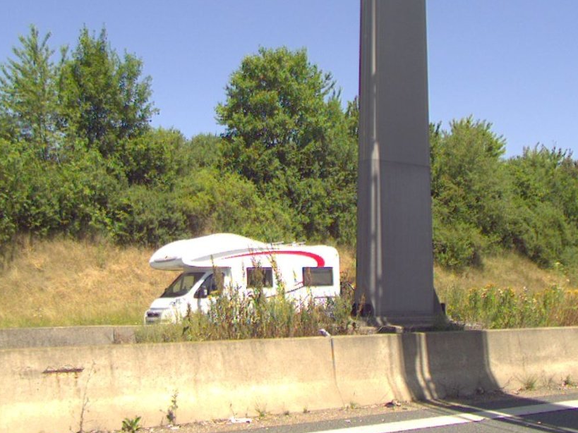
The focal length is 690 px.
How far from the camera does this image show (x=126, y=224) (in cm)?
3568

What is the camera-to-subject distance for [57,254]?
31658 millimetres

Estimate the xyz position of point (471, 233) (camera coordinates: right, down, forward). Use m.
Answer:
(12.21, 1.18, 48.71)

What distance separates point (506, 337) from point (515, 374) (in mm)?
498

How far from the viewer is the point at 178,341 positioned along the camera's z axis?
676 cm

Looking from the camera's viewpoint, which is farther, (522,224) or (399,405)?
(522,224)

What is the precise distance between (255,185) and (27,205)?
48.6ft

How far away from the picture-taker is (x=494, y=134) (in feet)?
194

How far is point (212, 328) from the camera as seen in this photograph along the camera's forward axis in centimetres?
841

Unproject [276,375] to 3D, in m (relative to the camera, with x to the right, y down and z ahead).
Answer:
(-0.14, 1.63, 7.36)

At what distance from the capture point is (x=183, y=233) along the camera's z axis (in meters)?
37.7

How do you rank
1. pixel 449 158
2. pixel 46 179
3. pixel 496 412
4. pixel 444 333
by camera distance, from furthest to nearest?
pixel 449 158 → pixel 46 179 → pixel 444 333 → pixel 496 412

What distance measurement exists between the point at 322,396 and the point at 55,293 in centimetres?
2352

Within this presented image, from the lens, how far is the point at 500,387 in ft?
29.3

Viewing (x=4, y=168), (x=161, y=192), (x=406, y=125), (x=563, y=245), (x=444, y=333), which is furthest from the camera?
(x=563, y=245)

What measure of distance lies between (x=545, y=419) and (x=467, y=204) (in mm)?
43276

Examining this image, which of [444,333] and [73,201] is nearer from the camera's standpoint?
[444,333]

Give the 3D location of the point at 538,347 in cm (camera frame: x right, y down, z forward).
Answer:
(344, 177, 999)

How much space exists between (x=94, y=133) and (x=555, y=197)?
39577 mm

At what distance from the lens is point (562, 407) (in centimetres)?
790

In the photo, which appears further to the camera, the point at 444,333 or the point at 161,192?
the point at 161,192

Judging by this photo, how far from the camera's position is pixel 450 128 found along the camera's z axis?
55.3 metres

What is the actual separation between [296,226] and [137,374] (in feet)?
121
